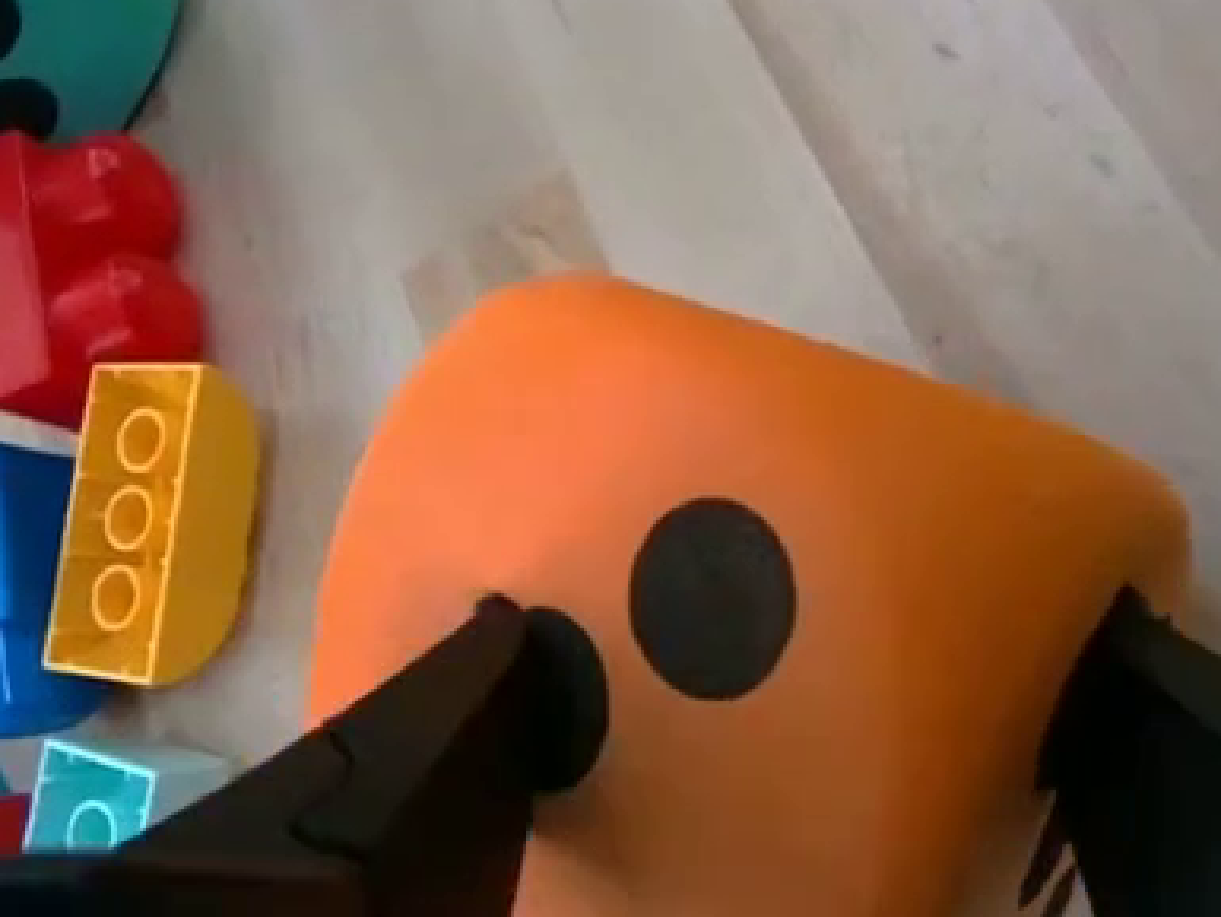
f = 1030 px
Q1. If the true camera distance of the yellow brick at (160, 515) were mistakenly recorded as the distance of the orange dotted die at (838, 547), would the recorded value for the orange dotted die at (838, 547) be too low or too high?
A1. too high

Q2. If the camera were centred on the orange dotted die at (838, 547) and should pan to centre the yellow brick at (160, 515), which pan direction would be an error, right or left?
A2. right

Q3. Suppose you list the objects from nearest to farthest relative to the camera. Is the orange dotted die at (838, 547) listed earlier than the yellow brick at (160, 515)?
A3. yes

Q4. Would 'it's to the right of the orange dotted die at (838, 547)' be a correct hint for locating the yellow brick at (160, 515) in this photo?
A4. no

